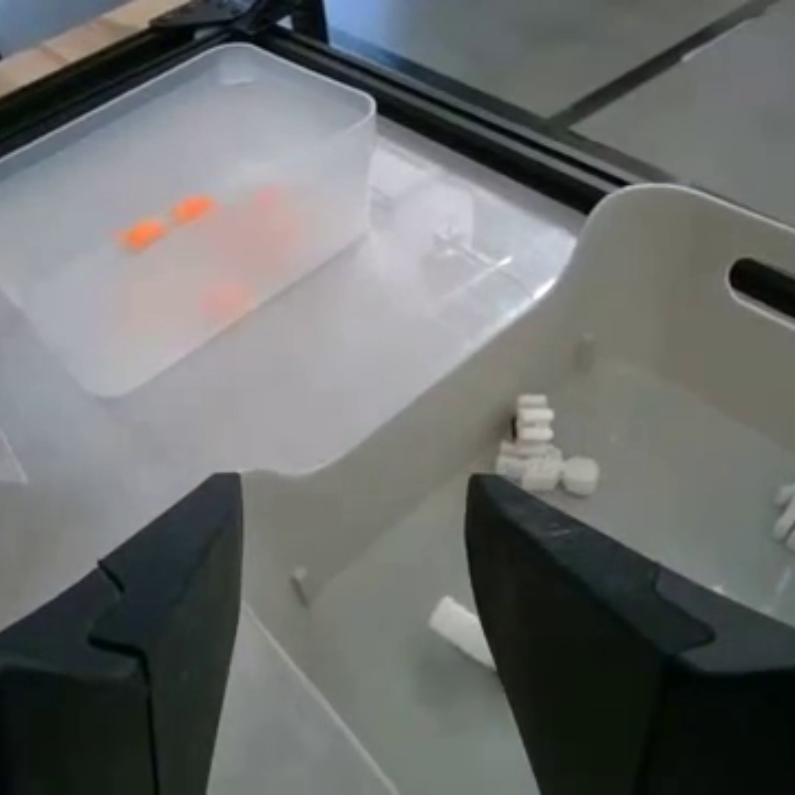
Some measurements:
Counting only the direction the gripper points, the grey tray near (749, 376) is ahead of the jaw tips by 138 millimetres.
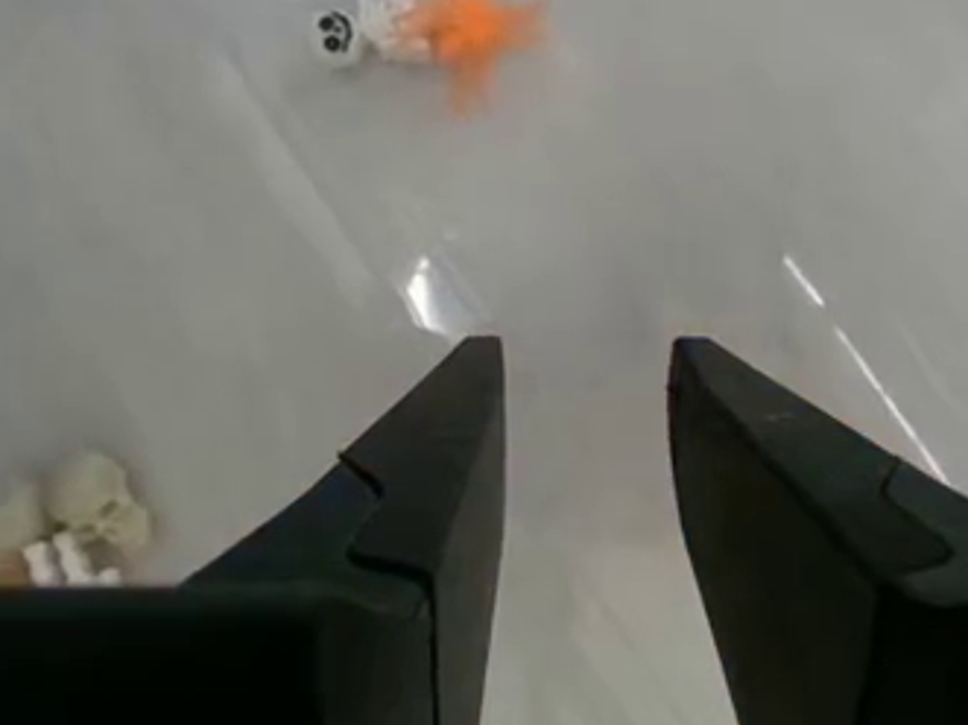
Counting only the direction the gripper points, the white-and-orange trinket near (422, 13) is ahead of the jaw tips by 109 millimetres.
